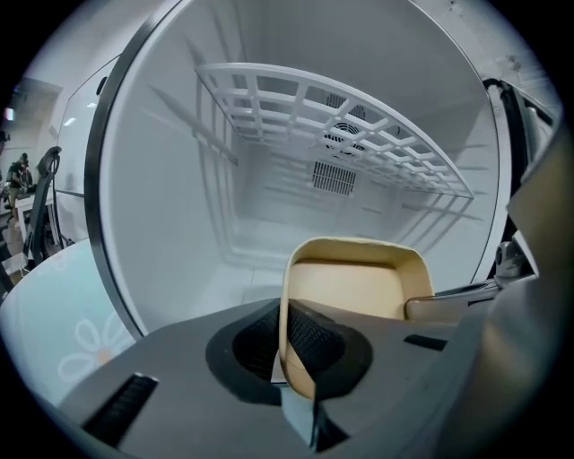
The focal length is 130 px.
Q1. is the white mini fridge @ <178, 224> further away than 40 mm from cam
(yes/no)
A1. yes

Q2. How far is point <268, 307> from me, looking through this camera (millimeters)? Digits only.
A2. 92

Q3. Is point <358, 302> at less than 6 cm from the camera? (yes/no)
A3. no

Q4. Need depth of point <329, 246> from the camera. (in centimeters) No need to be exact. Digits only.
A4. 13

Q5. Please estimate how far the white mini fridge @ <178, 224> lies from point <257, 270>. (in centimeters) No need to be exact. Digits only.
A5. 17

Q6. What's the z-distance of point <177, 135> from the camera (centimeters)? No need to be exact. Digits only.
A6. 6

